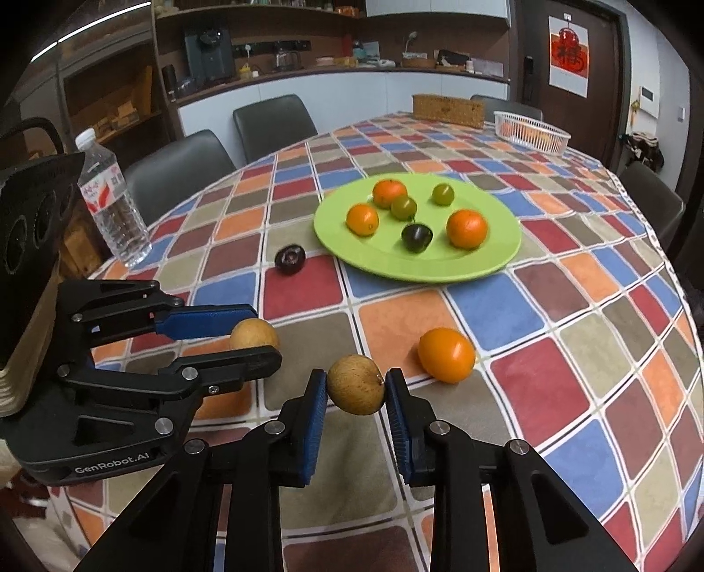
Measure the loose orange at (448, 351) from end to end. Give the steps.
Physical size ≈ 3.2 cm
Edges: (427, 374), (464, 334)
Apparent size = sqrt((464 - 427)^2 + (374 - 334)^2) = 54 px
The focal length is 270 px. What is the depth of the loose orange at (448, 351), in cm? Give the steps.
Depth = focal length * physical size / apparent size = 270 * 3.2 / 54 = 16.0 cm
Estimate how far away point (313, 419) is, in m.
0.08
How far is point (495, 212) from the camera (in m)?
0.27
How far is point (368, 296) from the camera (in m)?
0.22
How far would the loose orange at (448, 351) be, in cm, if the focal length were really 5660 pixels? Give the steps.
Depth = focal length * physical size / apparent size = 5660 * 3.2 / 54 = 335.4 cm
